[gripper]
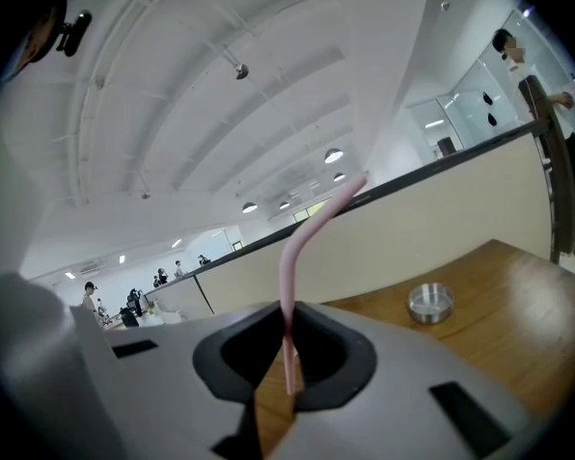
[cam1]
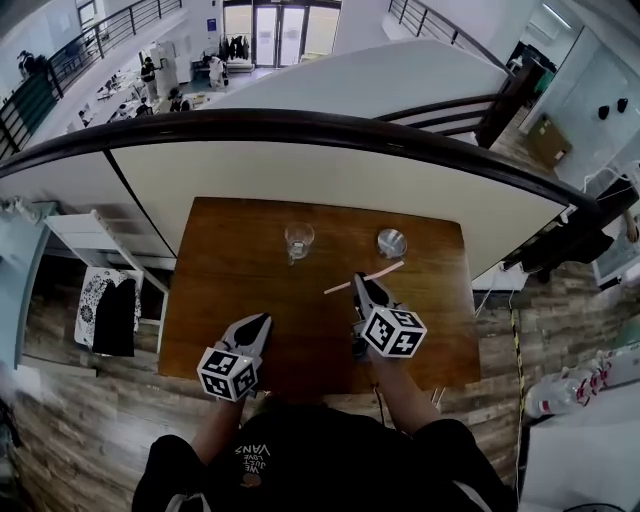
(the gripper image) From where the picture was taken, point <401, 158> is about 2.73 metres away.
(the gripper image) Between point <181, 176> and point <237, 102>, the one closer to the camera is point <237, 102>.
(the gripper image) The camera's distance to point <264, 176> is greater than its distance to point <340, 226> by 4.74 metres.
